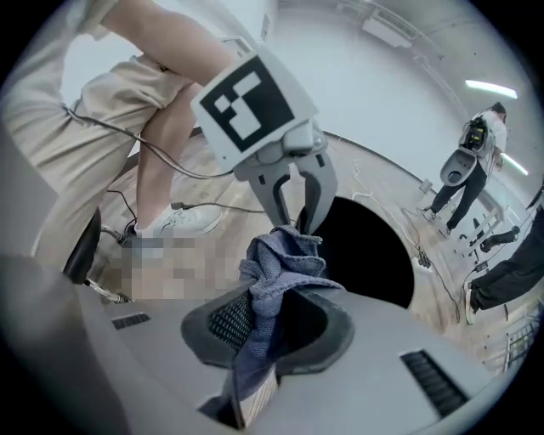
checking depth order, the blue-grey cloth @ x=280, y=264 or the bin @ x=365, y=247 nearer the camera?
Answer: blue-grey cloth
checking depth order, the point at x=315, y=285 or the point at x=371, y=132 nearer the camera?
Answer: point at x=315, y=285
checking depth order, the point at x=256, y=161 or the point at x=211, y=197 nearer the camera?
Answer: point at x=256, y=161
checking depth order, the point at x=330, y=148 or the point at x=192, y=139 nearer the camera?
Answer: point at x=192, y=139
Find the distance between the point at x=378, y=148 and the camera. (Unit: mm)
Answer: 2482
